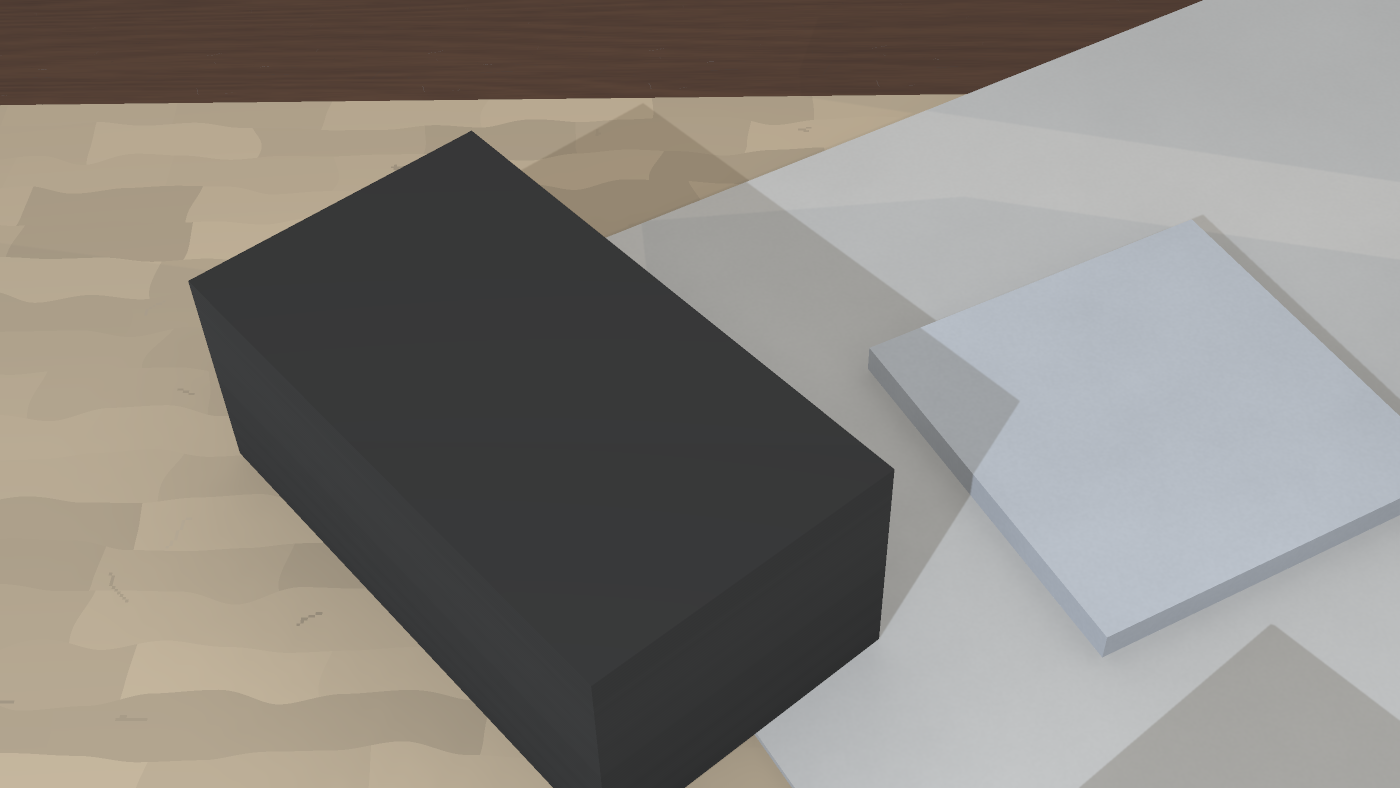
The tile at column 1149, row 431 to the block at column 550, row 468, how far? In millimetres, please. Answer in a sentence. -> The straight-line distance between the tile at column 1149, row 431 and the block at column 550, row 468 is 119 millimetres.
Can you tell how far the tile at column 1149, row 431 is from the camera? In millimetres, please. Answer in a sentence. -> The tile at column 1149, row 431 lies at roughly 343 millimetres from the camera.
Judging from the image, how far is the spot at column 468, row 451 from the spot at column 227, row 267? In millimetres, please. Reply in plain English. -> Straight-line distance, the spot at column 468, row 451 to the spot at column 227, row 267: 62 millimetres.
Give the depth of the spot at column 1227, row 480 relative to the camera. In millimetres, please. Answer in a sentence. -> The spot at column 1227, row 480 sits 334 millimetres from the camera.
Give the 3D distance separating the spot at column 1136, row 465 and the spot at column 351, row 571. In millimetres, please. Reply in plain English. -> Straight-line distance, the spot at column 1136, row 465 to the spot at column 351, row 571: 141 millimetres.
